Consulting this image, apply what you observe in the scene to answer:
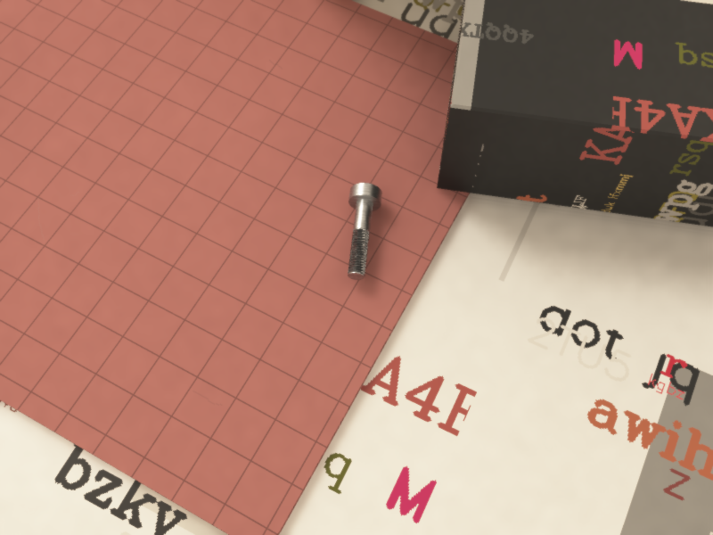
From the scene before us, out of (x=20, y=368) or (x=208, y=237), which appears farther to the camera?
(x=208, y=237)

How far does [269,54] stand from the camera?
314mm

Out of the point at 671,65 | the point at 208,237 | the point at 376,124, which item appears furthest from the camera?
the point at 376,124

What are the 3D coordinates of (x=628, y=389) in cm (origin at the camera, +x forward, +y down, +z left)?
(25.6, 3.9, -8.8)

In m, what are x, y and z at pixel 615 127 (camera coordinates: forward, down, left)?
(0.239, -0.042, -0.078)

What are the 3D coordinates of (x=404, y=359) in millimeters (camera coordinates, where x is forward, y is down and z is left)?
(260, 30, -16)

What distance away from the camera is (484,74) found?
0.25m

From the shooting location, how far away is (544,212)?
0.934 feet

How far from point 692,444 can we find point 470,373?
0.07m

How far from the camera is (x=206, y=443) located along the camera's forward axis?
24.5 cm

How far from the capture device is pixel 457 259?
276 millimetres

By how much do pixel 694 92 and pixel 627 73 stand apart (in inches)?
0.82

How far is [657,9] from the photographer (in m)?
0.26

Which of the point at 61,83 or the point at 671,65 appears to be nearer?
the point at 671,65

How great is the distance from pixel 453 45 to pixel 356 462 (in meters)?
0.17

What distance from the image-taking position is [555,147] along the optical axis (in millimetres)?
252

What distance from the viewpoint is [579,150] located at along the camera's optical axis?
25.2 centimetres

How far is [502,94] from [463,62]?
0.056 feet

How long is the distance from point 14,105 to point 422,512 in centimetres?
21.3

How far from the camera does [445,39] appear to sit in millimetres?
317

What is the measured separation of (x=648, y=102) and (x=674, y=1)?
0.04 metres

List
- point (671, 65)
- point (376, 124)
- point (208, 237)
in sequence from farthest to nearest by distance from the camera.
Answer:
point (376, 124) → point (208, 237) → point (671, 65)
